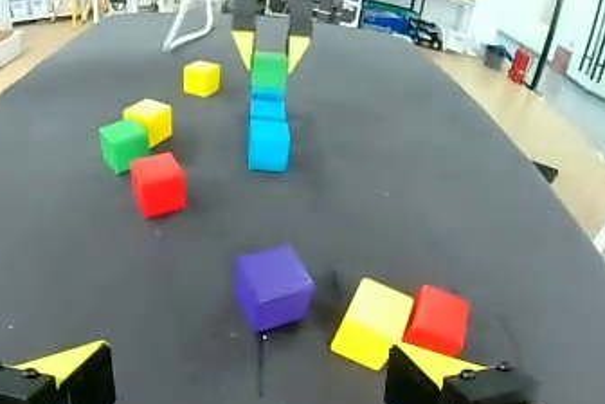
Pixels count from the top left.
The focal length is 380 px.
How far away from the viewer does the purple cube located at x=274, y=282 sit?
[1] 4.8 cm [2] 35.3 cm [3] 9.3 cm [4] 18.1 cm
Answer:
[4]
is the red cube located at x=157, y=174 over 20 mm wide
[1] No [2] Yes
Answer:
[2]
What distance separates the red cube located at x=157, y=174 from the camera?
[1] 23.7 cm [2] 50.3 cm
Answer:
[1]
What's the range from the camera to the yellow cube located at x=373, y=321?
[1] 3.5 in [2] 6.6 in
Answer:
[2]
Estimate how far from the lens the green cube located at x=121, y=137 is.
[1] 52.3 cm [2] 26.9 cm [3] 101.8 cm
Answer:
[2]
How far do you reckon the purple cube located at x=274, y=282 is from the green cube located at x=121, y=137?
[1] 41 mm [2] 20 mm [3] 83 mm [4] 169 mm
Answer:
[4]
